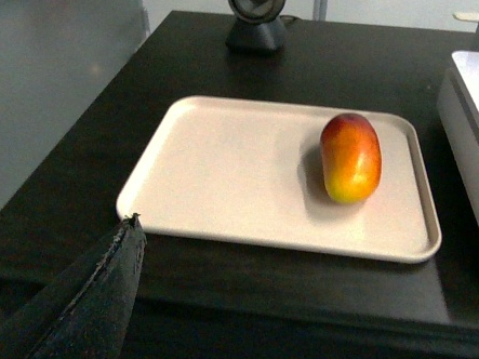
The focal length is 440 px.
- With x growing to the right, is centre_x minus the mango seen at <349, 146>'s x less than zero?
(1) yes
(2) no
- (1) yes
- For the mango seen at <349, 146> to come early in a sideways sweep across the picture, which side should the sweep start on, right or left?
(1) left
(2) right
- (2) right
